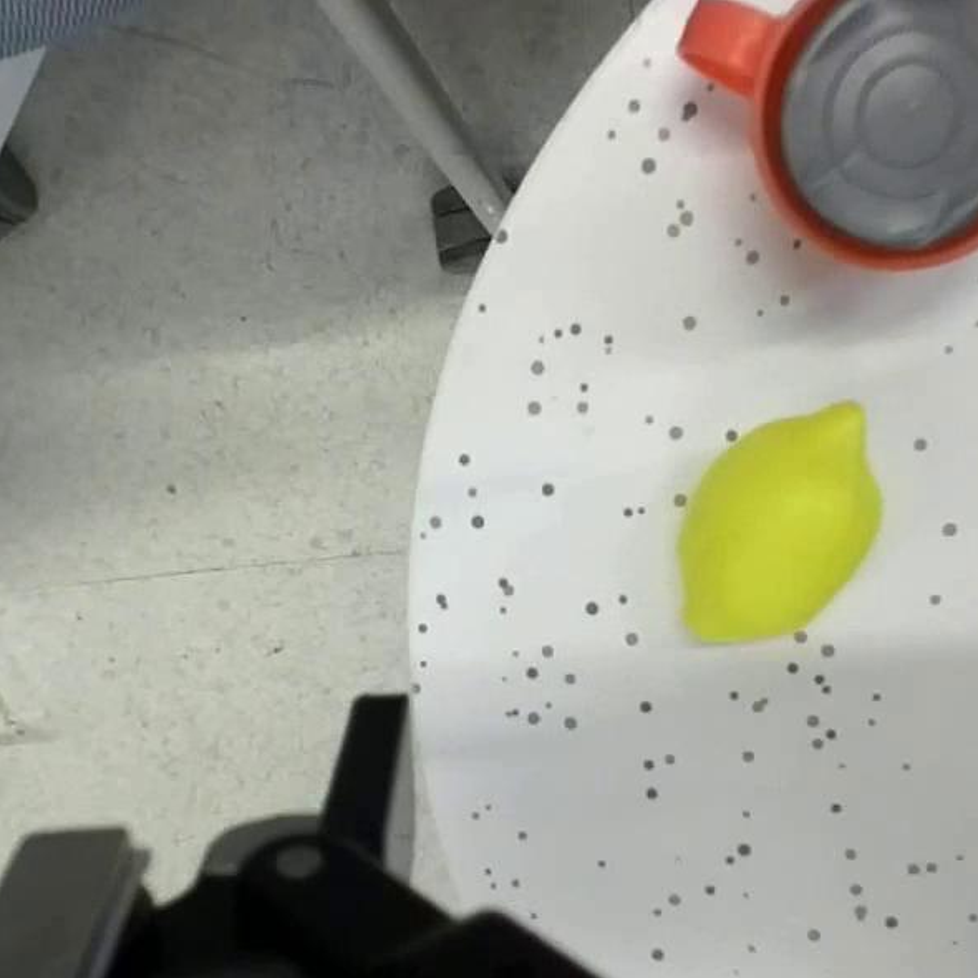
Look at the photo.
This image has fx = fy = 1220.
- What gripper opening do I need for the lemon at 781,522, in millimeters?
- around 44 millimeters
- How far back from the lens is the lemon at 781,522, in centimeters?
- around 25.8 centimeters
